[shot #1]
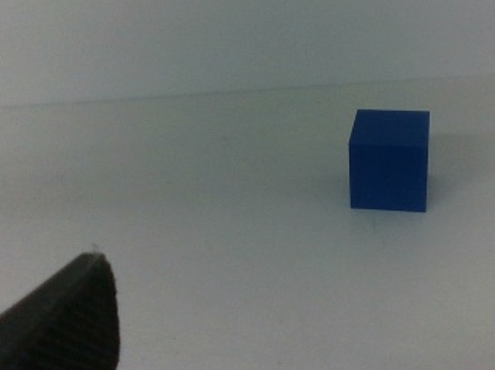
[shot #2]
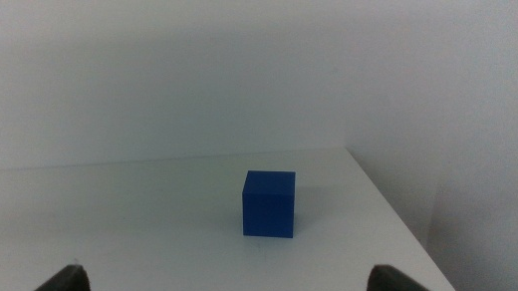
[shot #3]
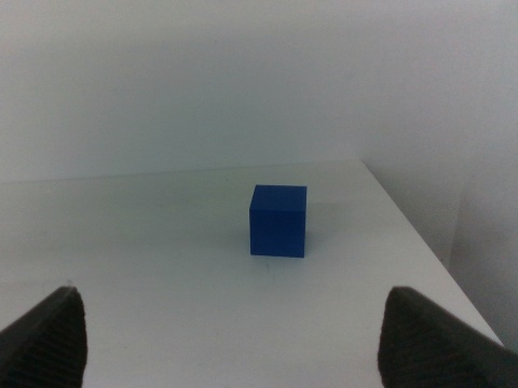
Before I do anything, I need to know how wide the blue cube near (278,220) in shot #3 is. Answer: 2 in
